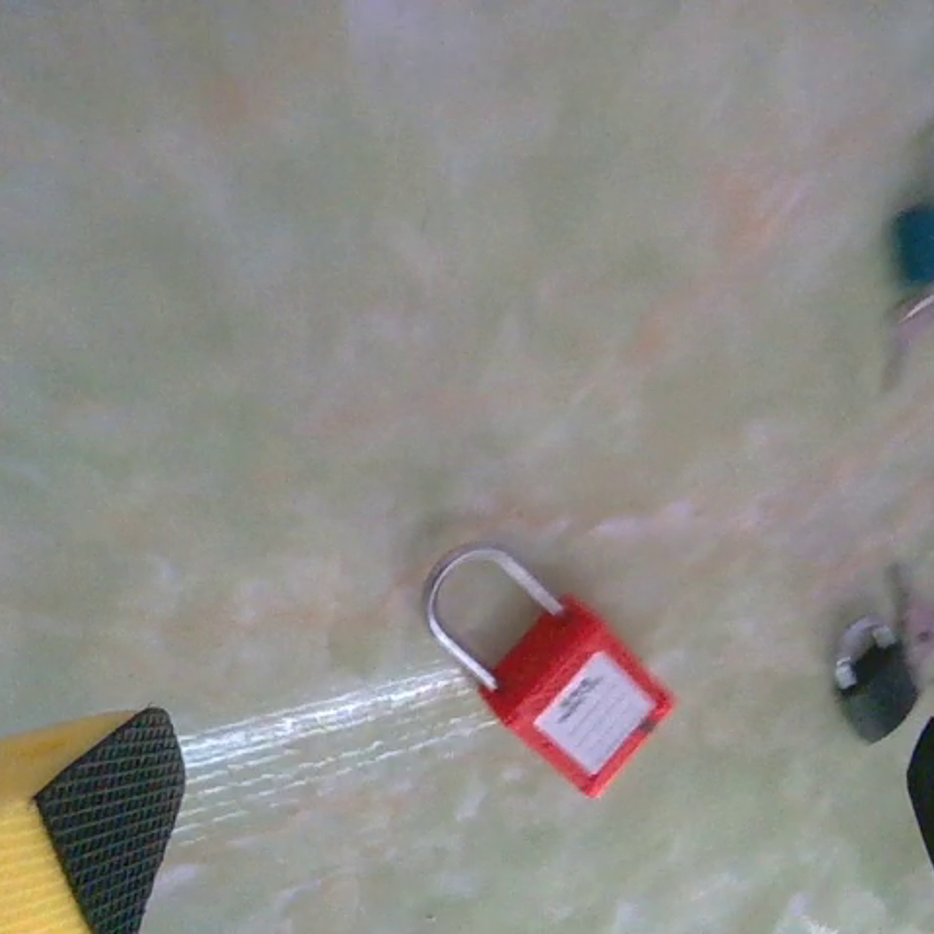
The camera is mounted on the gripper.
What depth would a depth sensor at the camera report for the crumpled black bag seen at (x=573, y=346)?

not visible

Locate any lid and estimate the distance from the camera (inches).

not in the image

